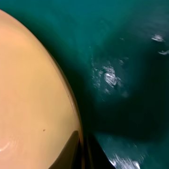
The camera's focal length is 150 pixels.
please estimate depth for the turquoise tray at (x=159, y=94)
Around 90 mm.
How far away from the viewer does the spot at pixel (x=15, y=84) sit?
Around 107 mm.
Quick check: how far is the spot at pixel (x=98, y=39) from the turquoise tray at (x=159, y=94)?
Around 49 mm.
Find the distance between the spot at pixel (x=167, y=96) and the camera.
Around 89 mm.
Let me know the depth of the spot at pixel (x=98, y=39).
Around 96 mm.
If you measured straight from the spot at pixel (x=90, y=130) to the spot at pixel (x=107, y=74) with a ruler, what would you get?
Around 41 mm.
